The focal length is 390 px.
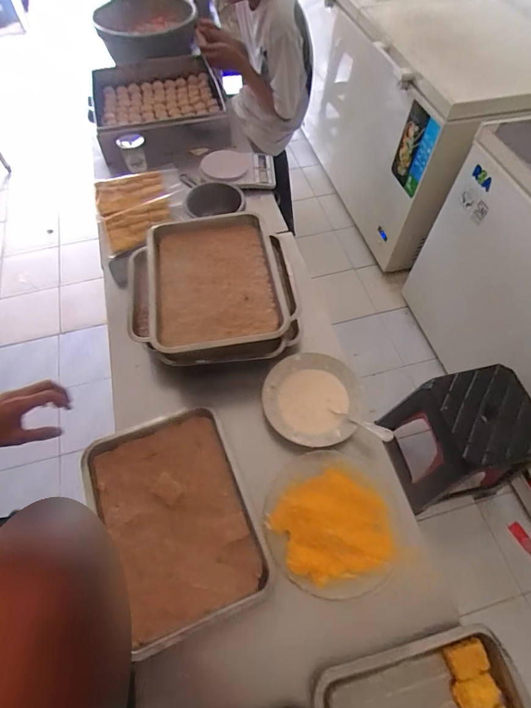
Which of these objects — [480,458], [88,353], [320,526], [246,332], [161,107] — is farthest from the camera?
[88,353]

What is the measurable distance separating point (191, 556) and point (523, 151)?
1697mm

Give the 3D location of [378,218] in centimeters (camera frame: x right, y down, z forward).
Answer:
(58.0, -69.5, 197.7)

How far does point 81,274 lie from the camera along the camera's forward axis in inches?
79.03

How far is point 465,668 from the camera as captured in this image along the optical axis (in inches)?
21.74

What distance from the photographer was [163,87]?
1318 millimetres

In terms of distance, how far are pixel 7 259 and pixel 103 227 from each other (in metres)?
1.41

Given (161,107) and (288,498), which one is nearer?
(288,498)

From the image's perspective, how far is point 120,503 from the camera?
67.6cm

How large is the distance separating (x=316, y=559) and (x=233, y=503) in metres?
0.16

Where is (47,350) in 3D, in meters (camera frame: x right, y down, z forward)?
(-1.013, -0.018, 1.792)

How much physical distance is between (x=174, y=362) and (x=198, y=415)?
0.12 m

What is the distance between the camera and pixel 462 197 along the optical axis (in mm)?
1408

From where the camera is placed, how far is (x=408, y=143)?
1.60 metres

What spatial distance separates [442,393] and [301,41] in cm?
134.7

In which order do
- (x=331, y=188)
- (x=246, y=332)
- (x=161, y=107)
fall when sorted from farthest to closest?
1. (x=331, y=188)
2. (x=161, y=107)
3. (x=246, y=332)

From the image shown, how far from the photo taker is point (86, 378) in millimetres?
1786

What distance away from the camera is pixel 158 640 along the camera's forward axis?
56.7 centimetres

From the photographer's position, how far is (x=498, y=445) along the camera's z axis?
1.04 meters

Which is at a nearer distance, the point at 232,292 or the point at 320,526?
the point at 320,526

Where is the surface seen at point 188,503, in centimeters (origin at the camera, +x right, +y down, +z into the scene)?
(-13.4, 25.9, 67.1)

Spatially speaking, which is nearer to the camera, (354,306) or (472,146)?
(472,146)

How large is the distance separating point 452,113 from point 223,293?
3.895 ft
